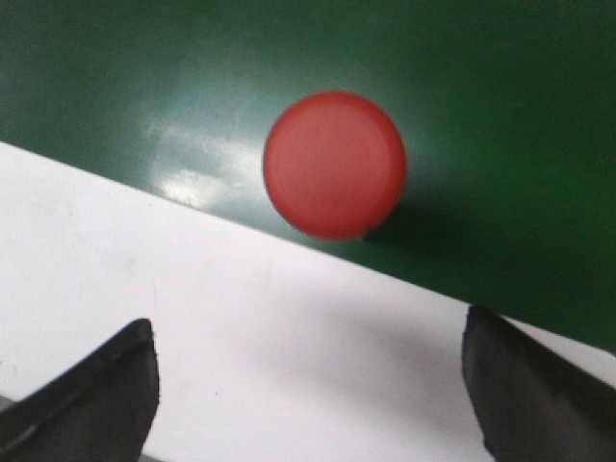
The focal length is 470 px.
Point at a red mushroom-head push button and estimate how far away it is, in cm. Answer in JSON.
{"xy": [336, 164], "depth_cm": 8.7}
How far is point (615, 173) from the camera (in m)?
0.184
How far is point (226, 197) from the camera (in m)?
0.204
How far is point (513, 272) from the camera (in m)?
0.189
